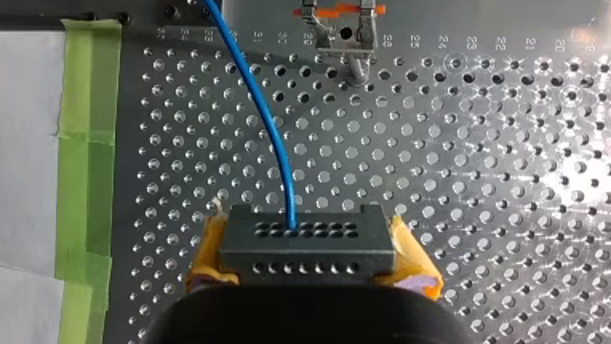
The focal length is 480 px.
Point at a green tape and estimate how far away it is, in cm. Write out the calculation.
Pixel: (87, 159)
Opposite edges: (57, 180), (112, 182)
Size in pixels = √((112 − 57)² + (182 − 180)²) = 55 px
Physical size ≈ 4.8 cm
Distance from the camera = focal length × physical size ÷ size in pixels = 480 × 4.8 ÷ 55 = 41.9 cm
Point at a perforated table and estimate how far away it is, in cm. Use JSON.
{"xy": [565, 120], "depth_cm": 34.3}
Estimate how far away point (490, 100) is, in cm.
35.0
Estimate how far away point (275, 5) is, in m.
0.373
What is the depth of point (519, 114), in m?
0.347
